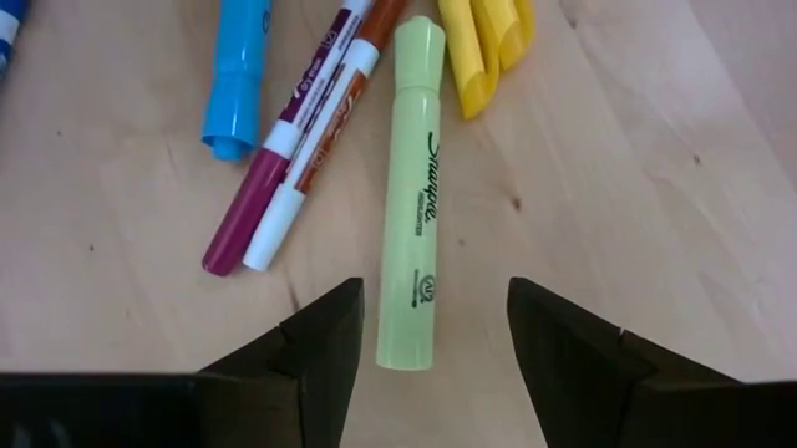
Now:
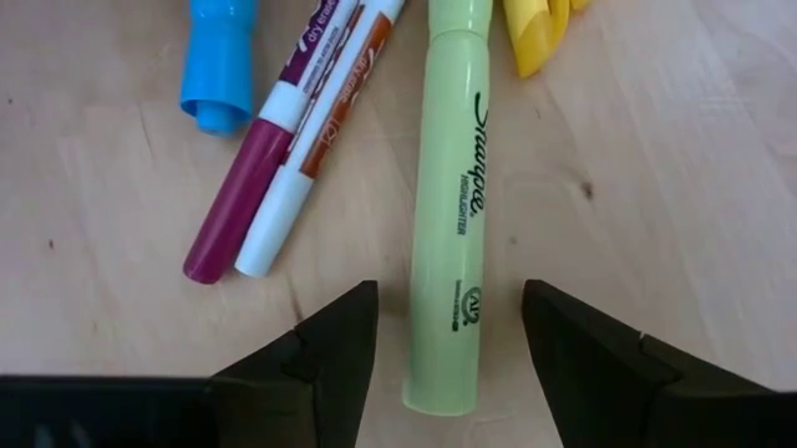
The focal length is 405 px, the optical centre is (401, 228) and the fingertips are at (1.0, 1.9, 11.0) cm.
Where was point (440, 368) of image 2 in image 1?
[403, 335]
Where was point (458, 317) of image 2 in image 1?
[416, 296]
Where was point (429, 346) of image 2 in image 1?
[394, 318]
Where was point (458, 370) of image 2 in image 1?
[418, 335]
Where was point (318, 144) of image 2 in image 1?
[309, 168]
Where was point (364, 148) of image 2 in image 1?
[345, 172]
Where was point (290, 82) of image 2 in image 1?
[287, 121]
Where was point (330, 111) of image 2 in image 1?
[318, 143]
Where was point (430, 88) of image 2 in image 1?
[395, 128]
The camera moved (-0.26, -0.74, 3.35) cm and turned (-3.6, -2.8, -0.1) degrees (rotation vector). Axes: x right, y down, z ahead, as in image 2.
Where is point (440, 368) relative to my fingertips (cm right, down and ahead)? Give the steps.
Match in image 1: (403, 335)
Lens distortion: small
Without the rotation = (403, 335) rotated by (3.6, 2.8, 0.1) degrees = (422, 308)
Shift in y = 308 - 368 = -60 px
Pixels from centre = 308 - 228 = 80 px
Depth = (focal length * move down - pixels from centre * move ahead) / shift = (405 * (-0.74) - 80 * 3.35) / (-60) = (-299.7 - 268) / (-60) = -567.7 / (-60) = 9.5 cm
Right of the camera = (x - centre x) * depth / focal length = (440 - 401) * 9.5 / 405 = 0.9 cm
Down from the camera = (y - centre y) * depth / focal length = (368 - 228) * 9.5 / 405 = 3.3 cm
Offset = (right, down, depth) - fingertips = (0.9, 3.3, 9.5) - (1.0, 1.9, 11.0) = (-0.1, 1.4, -1.5) cm
Would the fingertips close on that exact spot? yes
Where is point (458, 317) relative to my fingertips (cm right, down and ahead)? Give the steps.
Match in image 1: (416, 296)
Lens distortion: small
Without the rotation = (416, 296) rotated by (3.6, 2.8, 0.1) degrees = (436, 270)
Shift in y = 270 - 317 = -47 px
Pixels from centre = 270 - 228 = 42 px
Depth = (focal length * move down - pixels from centre * move ahead) / shift = (405 * (-0.74) - 42 * 3.35) / (-47) = (-299.7 - 140.7) / (-47) = -440.4 / (-47) = 9.4 cm
Right of the camera = (x - centre x) * depth / focal length = (458 - 401) * 9.4 / 405 = 1.3 cm
Down from the camera = (y - centre y) * depth / focal length = (317 - 228) * 9.4 / 405 = 2.1 cm
Offset = (right, down, depth) - fingertips = (1.3, 2.1, 9.4) - (1.0, 1.9, 11.0) = (0.3, 0.2, -1.6) cm
Would the fingertips close on that exact spot? yes
